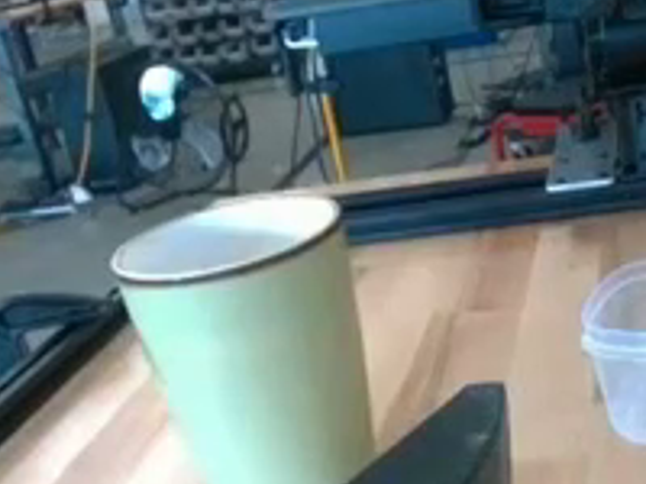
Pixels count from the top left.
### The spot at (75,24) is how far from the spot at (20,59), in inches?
17.5 in

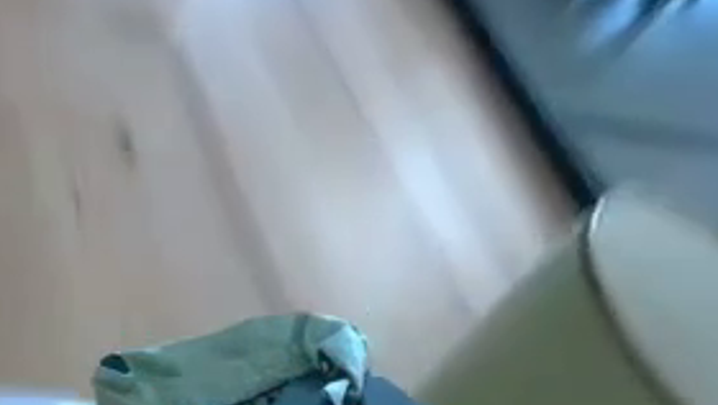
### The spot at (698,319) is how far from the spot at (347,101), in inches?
9.4 in

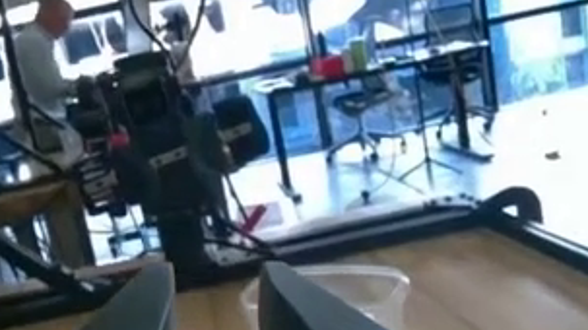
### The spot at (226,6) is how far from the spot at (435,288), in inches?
165.3 in

